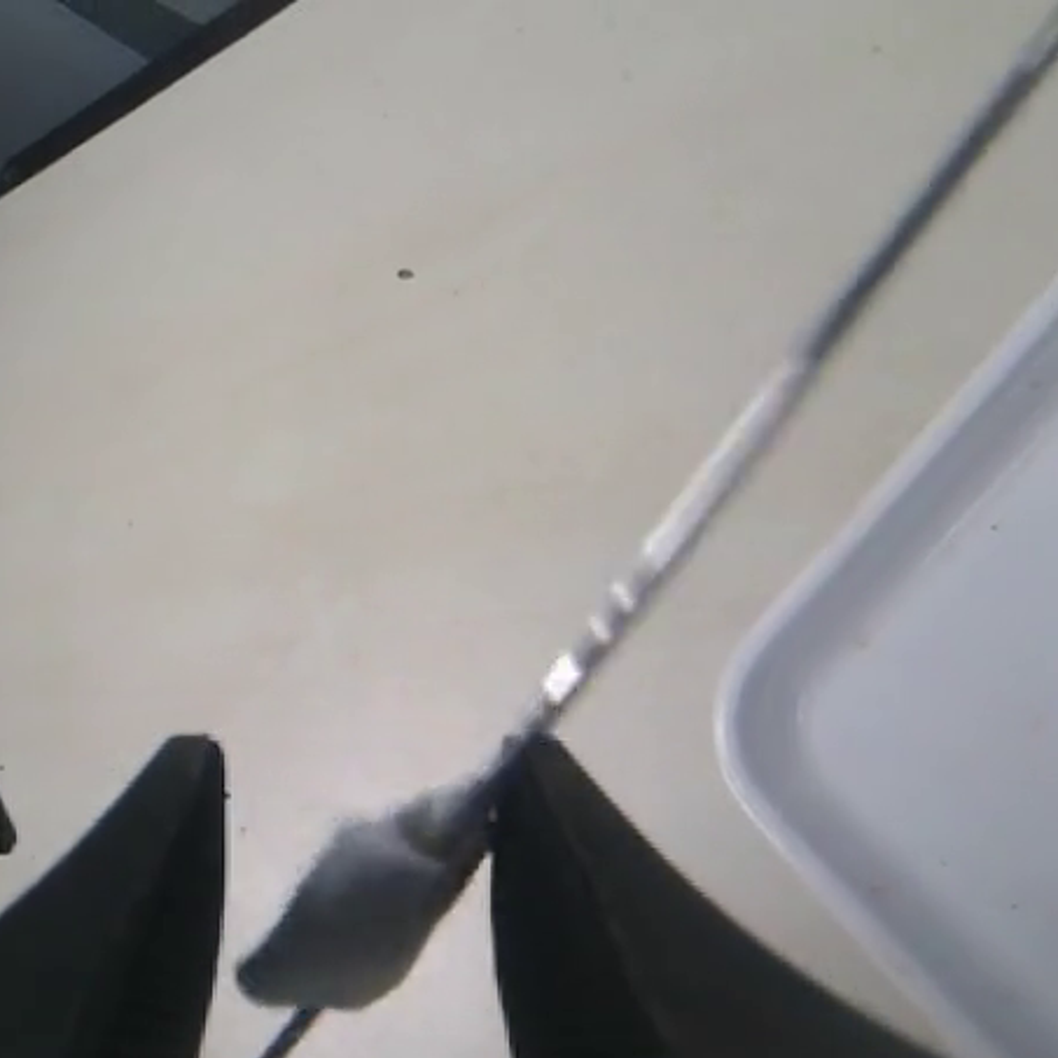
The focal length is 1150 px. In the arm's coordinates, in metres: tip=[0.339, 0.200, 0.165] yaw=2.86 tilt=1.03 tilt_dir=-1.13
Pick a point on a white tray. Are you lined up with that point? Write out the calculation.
White tray: at (919, 711)
Going straight down, the gripper lands at: (999, 881)
Error right in the picture ≈ -0.012 m
Error up in the picture ≈ 0.036 m
Picture right, in the arm's axes = (cos(yaw), sin(yaw)) = (cos(2.86), sin(2.86)) = (-0.961, 0.278)
Picture up, in the arm's axes = (-sin(yaw), cos(yaw)) = (-0.278, -0.961)
Move = error right · picture right + error up · picture up = -0.012 · (-0.961, 0.278) + 0.036 · (-0.278, -0.961) = (0.002, -0.038) m
New position = tip + move = (0.339, 0.200) + (0.002, -0.038) = (0.341, 0.162) m
Distance to move = √(0.002² + (-0.038)²) = 0.038 m
Lined up (within 0.02 m)? 0.038 ≥ 0.02, so no
